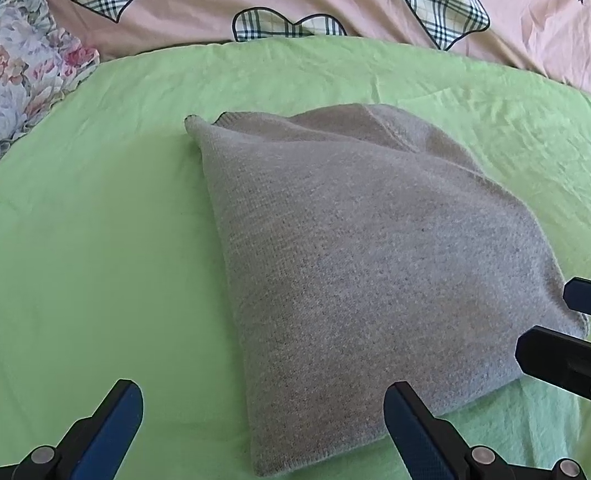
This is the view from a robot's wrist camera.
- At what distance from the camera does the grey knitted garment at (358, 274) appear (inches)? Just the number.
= 6.5
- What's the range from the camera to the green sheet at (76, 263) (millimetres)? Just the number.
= 224
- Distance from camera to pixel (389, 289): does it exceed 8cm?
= yes
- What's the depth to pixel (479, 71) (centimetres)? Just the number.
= 53.3
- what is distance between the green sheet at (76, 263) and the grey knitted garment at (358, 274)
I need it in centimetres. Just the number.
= 20.8
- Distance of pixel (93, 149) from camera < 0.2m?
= no
